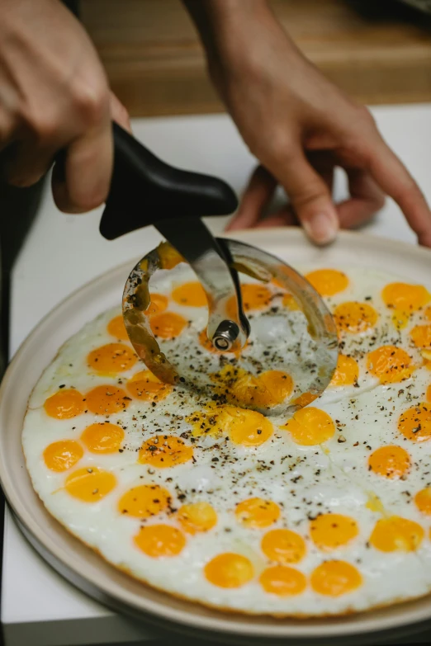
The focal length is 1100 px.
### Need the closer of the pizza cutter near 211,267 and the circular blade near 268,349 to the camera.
the pizza cutter

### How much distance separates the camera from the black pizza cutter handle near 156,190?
44.3 cm

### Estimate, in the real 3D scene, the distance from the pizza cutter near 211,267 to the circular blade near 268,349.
8.6 cm

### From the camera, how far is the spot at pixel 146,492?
47.8 cm

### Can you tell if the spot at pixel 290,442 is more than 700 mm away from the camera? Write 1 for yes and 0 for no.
0

